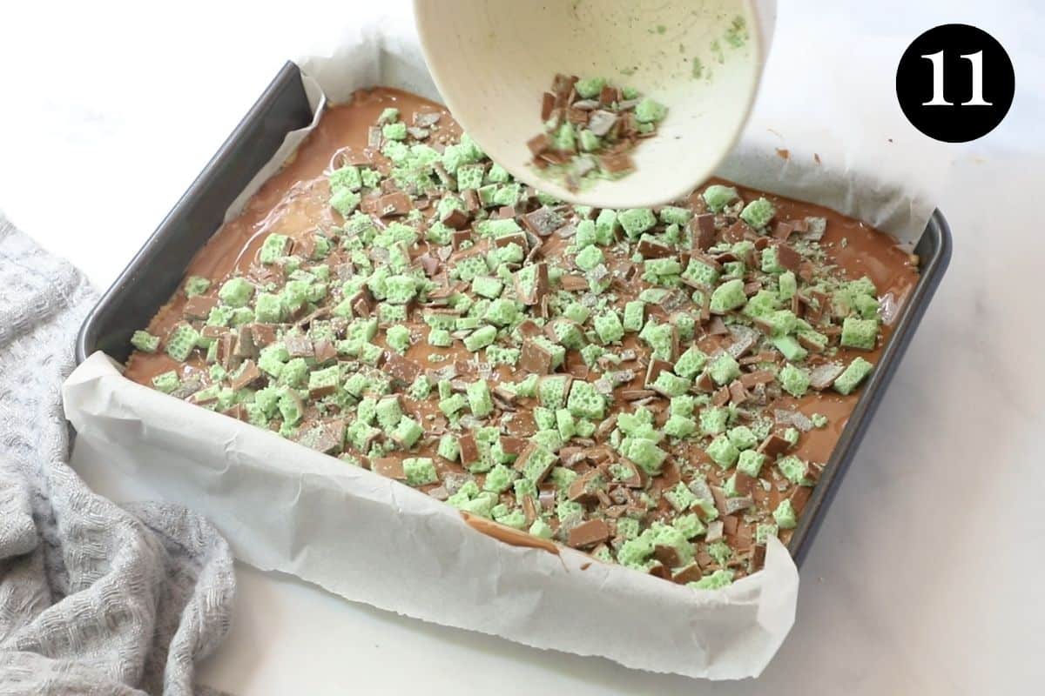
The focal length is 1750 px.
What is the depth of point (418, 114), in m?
0.586
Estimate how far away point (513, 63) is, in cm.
50.7
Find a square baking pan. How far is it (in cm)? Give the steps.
Location: (265, 143)
Edge pixels: (164, 218), (898, 362)
Span in pixels = sqrt((898 - 164)**2 + (362 - 218)**2) = 748 px
Actual span ~ 23.0 cm
Distance = focal length * actual span / span in pixels = 1750 * 23.0 / 748 = 53.8 cm
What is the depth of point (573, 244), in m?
0.548
